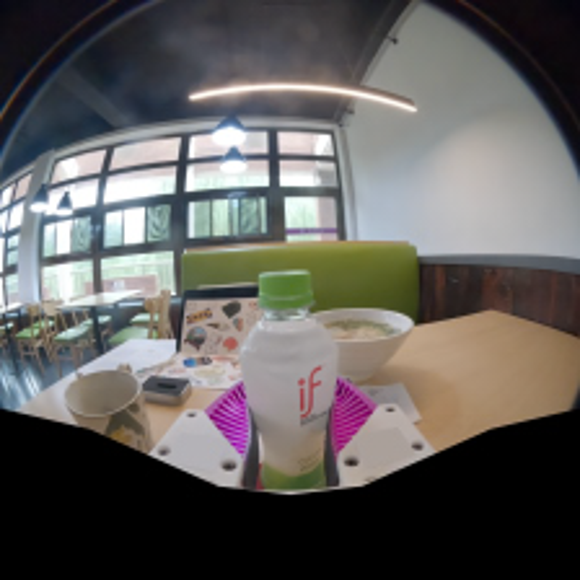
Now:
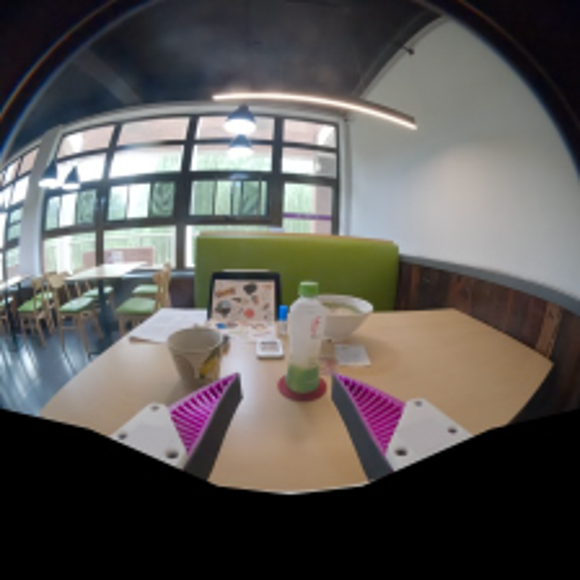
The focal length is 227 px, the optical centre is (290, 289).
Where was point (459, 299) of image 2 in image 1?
[497, 296]
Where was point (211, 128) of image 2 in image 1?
[204, 147]
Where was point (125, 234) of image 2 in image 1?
[125, 261]
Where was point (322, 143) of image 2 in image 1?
[320, 153]
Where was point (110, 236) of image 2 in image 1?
[110, 265]
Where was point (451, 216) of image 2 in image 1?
[469, 205]
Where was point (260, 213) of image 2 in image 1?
[261, 231]
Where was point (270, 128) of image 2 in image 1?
[264, 141]
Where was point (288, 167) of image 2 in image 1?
[287, 180]
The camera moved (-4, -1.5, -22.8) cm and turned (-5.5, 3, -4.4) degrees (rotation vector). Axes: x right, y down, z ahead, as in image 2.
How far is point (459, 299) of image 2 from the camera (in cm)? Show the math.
Match in image 1: (497, 296)
Lens distortion: too large to triangulate
Depth: about 88.3 cm
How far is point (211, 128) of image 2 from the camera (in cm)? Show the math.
Match in image 1: (204, 147)
Lens distortion: too large to triangulate
Depth: about 262.1 cm
